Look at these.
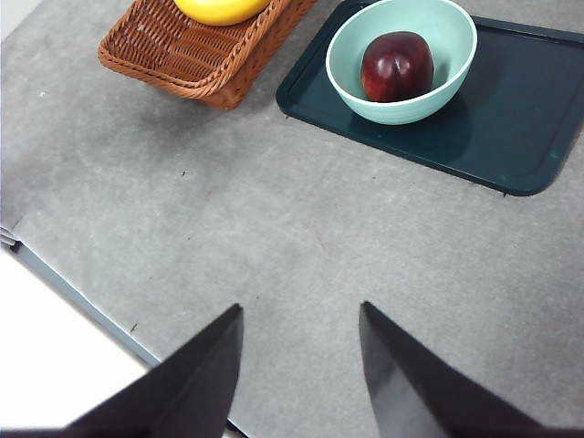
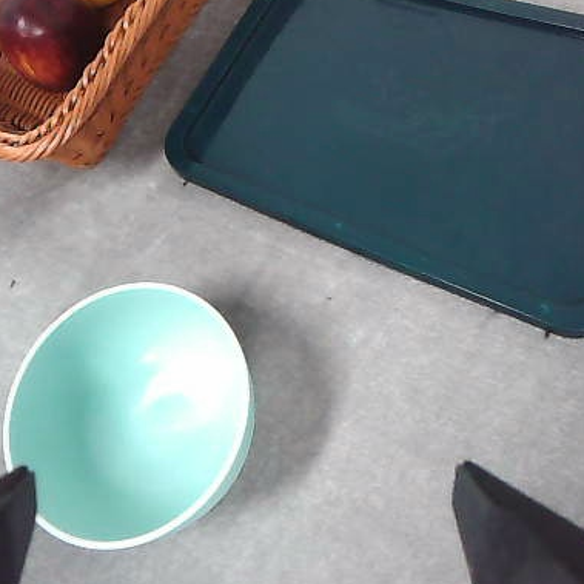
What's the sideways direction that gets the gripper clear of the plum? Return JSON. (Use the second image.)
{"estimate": "right"}

